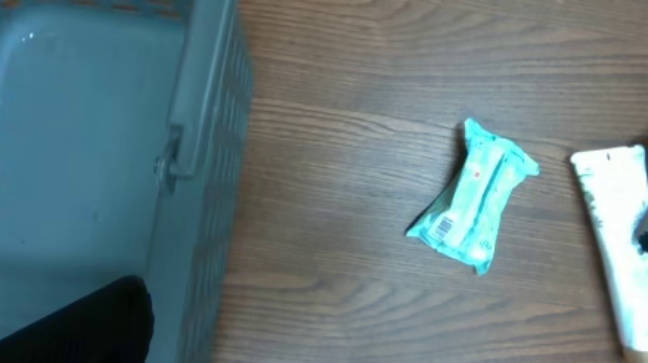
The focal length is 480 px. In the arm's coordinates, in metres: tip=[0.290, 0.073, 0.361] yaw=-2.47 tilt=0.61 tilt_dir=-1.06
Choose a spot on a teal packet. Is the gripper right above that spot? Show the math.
Teal packet: at (458, 223)
Where the gripper would land: (350, 225)
Error right in the picture ~ 0.098 m
Error up in the picture ~ 0.004 m
Picture right, in the arm's axes = (cos(yaw), sin(yaw)) = (cos(-2.47), sin(-2.47)) = (-0.783, -0.622)
Picture up, in the arm's axes = (-sin(yaw), cos(yaw)) = (0.622, -0.783)
Move = error right * picture right + error up * picture up = 0.098 * (-0.783, -0.622) + 0.004 * (0.622, -0.783) = (-0.074, -0.064) m
New position = tip + move = (0.290, 0.073) + (-0.074, -0.064) = (0.216, 0.009) m
Length of the move = sqrt((-0.074)**2 + (-0.064)**2) = 0.098 m
Lined up (within 0.02 m)? 0.098 >= 0.02, so no
